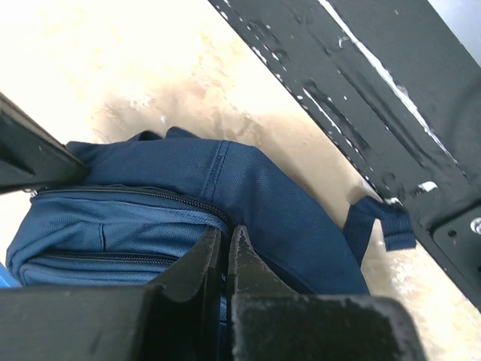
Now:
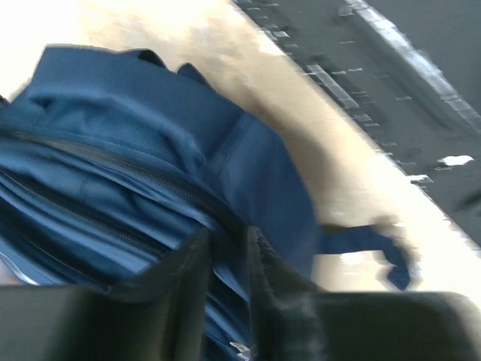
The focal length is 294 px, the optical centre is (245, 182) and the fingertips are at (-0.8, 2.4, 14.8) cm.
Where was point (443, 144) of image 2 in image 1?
[413, 171]
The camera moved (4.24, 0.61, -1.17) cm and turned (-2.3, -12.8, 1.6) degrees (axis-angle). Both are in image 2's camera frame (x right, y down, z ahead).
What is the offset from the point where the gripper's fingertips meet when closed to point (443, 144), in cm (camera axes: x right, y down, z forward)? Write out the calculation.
In image 1: (413, 171)
Lens distortion: small
Without the rotation = (413, 171) rotated by (2.3, 12.8, -1.6) degrees = (515, 149)
Parallax in x = 515 - 443 = 72 px
Pixels from centre = 515 - 245 = 270 px
Depth = (focal length × move right - pixels from centre × move ahead) / parallax = (294 × 4.24 - 270 × (-1.17)) / 72 = (1246.56 - (-315.9)) / 72 = 1562.46 / 72 = 21.7 cm
Right of the camera ≈ 14.8 cm
Down from the camera ≈ -2.9 cm
Offset = (right, down, depth) - fingertips = (14.8, -2.9, 21.7) - (-0.8, 2.4, 14.8) = (15.6, -5.3, 6.9) cm
Would the fingertips close on that exact spot? no
